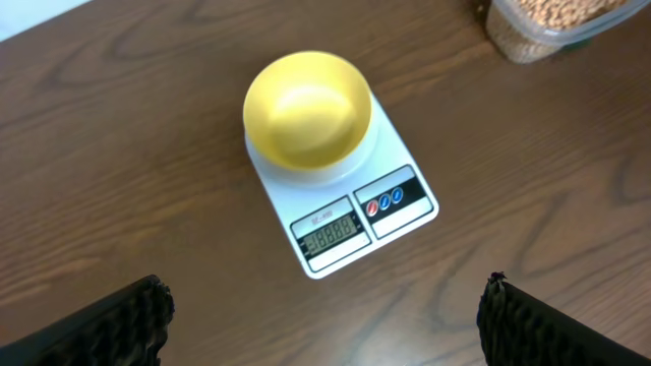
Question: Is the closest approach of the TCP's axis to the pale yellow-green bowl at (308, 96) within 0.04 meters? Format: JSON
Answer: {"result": true}

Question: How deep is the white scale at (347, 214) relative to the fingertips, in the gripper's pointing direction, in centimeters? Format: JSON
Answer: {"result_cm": 21.9}

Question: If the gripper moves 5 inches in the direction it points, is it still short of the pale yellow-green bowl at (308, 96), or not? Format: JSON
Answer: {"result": true}

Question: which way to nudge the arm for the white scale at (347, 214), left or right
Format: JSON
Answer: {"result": "right"}

